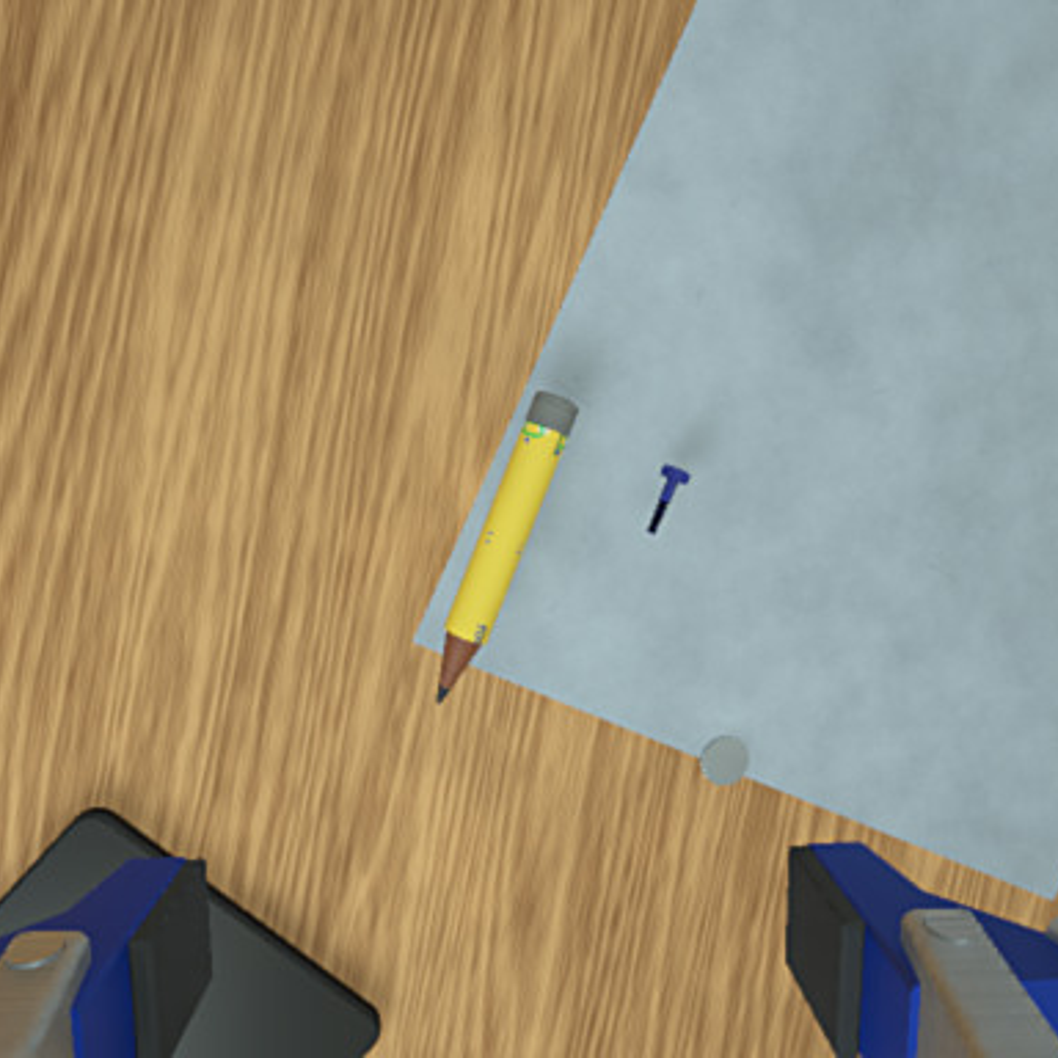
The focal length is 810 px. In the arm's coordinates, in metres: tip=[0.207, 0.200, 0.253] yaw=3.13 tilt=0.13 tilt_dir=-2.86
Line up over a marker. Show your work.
Marker: pixel (505, 533)
Going straight down, the gripper lands at: (425, 583)
Error right in the image ≈ 0.031 m
Error up in the image ≈ 0.022 m
Image right, in the arm's axes = (cos(yaw), sin(yaw)) = (cos(3.13), sin(3.13)) = (-1.000, 0.012)
Image up, in the arm's axes = (-sin(yaw), cos(yaw)) = (-0.012, -1.000)
Move = error right * image right + error up * image up = 0.031 * (-1.000, 0.012) + 0.022 * (-0.012, -1.000) = (-0.031, -0.022) m
Goal = tip + move = (0.207, 0.200) + (-0.031, -0.022) = (0.176, 0.178) m
Length of the move = sqrt((-0.031)^2 + (-0.022)^2) = 0.038 m
Lined up to begin with (within 0.02 m)? 0.038 >= 0.02, so no
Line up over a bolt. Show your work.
Bolt: pixel (668, 491)
Going straight down, the gripper lands at: (425, 583)
Error right in the image ≈ 0.101 m
Error up in the image ≈ 0.037 m
Image right, in the arm's axes = (cos(yaw), sin(yaw)) = (cos(3.13), sin(3.13)) = (-1.000, 0.012)
Image up, in the arm's axes = (-sin(yaw), cos(yaw)) = (-0.012, -1.000)
Move = error right * image right + error up * image up = 0.101 * (-1.000, 0.012) + 0.037 * (-0.012, -1.000) = (-0.101, -0.036) m
Goal = tip + move = (0.207, 0.200) + (-0.101, -0.036) = (0.106, 0.164) m
Length of the move = sqrt((-0.101)^2 + (-0.036)^2) = 0.107 m
Lined up to begin with (within 0.02 m)? 0.107 >= 0.02, so no
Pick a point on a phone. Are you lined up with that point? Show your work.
Phone: pixel (249, 957)
Going straight down, the gripper lands at: (425, 583)
Error right in the image ≈ -0.073 m
Error up in the image ≈ -0.148 m
Image right, in the arm's axes = (cos(yaw), sin(yaw)) = (cos(3.13), sin(3.13)) = (-1.000, 0.012)
Image up, in the arm's axes = (-sin(yaw), cos(yaw)) = (-0.012, -1.000)
Move = error right * image right + error up * image up = -0.073 * (-1.000, 0.012) + (-0.148) * (-0.012, -1.000) = (0.075, 0.147) m
Goal = tip + move = (0.207, 0.200) + (0.075, 0.147) = (0.282, 0.347) m
Length of the move = sqrt(0.075^2 + 0.147^2) = 0.165 m
Lined up (within 0.02 m)? 0.165 >= 0.02, so no
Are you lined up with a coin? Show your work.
Coin: pixel (725, 761)
Going straight down, the gripper lands at: (425, 583)
Error right in the image ≈ 0.130 m
Error up in the image ≈ -0.082 m
Image right, in the arm's axes = (cos(yaw), sin(yaw)) = (cos(3.13), sin(3.13)) = (-1.000, 0.012)
Image up, in the arm's axes = (-sin(yaw), cos(yaw)) = (-0.012, -1.000)
Move = error right * image right + error up * image up = 0.130 * (-1.000, 0.012) + (-0.082) * (-0.012, -1.000) = (-0.129, 0.084) m
Goal = tip + move = (0.207, 0.200) + (-0.129, 0.084) = (0.078, 0.284) m
Length of the move = sqrt((-0.129)^2 + 0.084^2) = 0.154 m
Lined up (within 0.02 m)? 0.154 >= 0.02, so no
